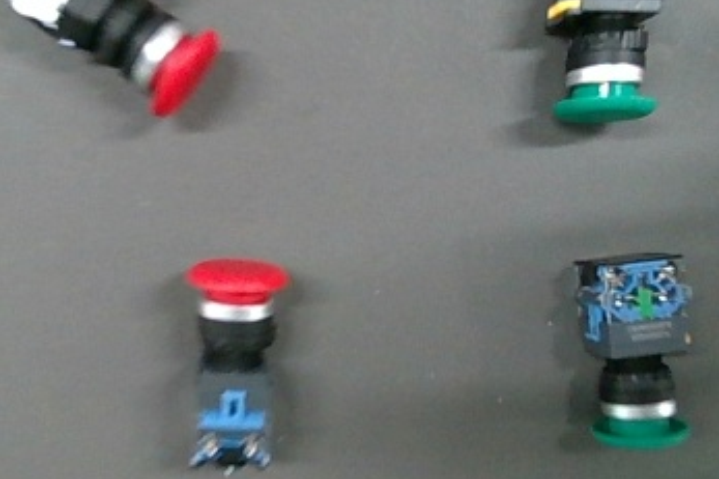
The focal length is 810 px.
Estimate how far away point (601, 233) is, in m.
0.34
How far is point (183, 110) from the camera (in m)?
0.33
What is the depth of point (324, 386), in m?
0.35
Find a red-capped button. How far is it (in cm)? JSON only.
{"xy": [183, 69], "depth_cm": 28.9}
